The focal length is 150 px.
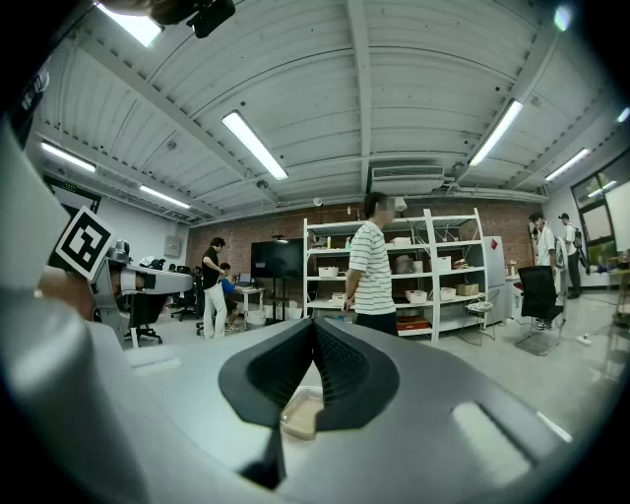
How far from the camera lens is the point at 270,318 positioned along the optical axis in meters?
2.823

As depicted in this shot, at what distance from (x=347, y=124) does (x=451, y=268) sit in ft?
8.200

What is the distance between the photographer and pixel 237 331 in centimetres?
219.8

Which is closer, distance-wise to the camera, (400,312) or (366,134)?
(366,134)

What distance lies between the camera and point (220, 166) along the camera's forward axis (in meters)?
2.134

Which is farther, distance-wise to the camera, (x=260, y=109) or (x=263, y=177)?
(x=263, y=177)

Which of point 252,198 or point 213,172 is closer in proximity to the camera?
point 213,172

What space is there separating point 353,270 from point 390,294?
12.57 inches

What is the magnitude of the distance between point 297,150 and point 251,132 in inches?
34.02

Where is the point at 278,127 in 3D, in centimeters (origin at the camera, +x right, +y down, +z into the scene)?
(-48.0, -149.4, 158.4)

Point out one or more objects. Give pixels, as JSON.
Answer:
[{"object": "tray", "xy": [300, 414]}]

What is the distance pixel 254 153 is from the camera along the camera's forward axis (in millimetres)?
1559

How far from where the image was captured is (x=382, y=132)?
1613mm

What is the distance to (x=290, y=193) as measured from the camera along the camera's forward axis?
3.223m

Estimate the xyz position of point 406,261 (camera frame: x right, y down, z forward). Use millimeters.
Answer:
(1351, 253, 2024)

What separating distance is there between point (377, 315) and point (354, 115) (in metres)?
2.082

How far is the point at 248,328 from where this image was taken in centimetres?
202.9

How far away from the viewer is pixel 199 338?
1735mm
